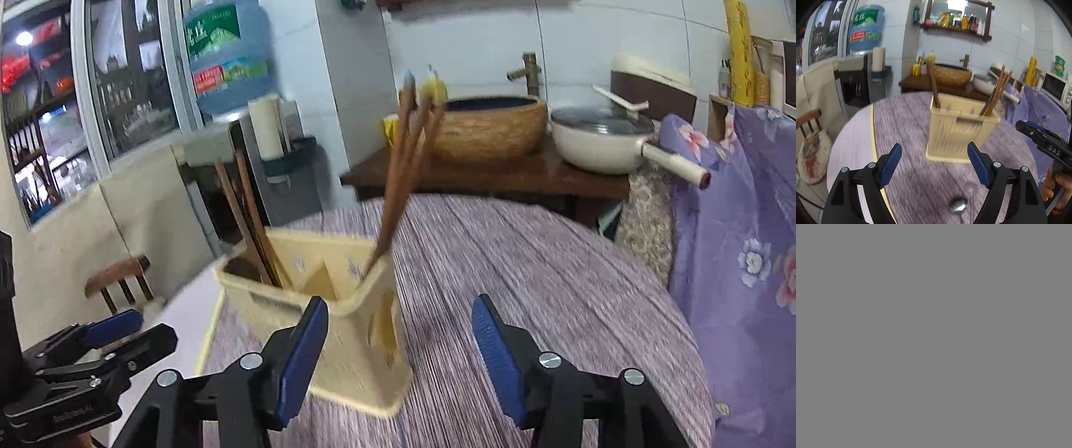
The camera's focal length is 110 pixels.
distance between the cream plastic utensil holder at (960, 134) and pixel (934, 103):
8.3 cm.
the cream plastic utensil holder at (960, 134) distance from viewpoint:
20.4 cm.
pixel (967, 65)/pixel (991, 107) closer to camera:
Pixel (991, 107).
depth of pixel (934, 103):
22.1 cm.
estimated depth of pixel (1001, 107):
75.1 cm.
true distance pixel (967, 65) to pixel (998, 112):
60.7 cm.
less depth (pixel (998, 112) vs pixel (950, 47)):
Pixel (998, 112).
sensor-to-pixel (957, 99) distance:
23.5 cm.
